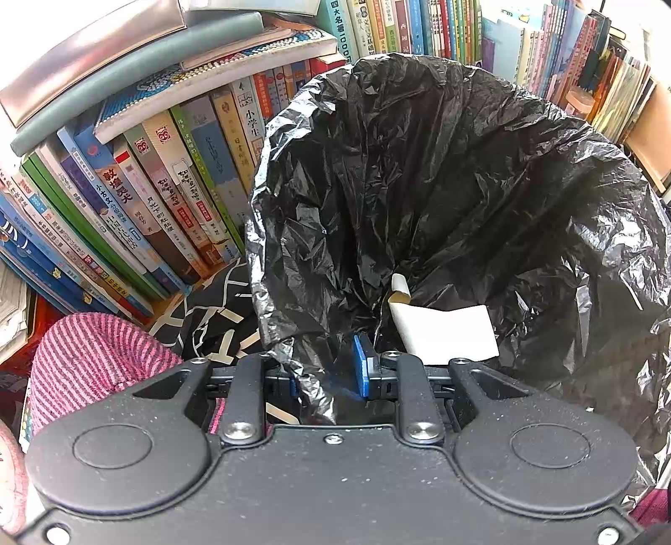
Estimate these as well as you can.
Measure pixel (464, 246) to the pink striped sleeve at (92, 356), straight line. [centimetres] Roughly 32.9 centimetres.
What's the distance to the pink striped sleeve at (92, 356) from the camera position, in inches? About 5.2 inches.
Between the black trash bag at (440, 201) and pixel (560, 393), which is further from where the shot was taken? The black trash bag at (440, 201).
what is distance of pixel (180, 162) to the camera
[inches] Pixel (180, 162) sits about 9.5 inches away.
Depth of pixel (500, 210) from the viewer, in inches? The depth is 10.3 inches.
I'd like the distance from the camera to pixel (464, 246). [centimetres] Maybe 30.3 centimetres.
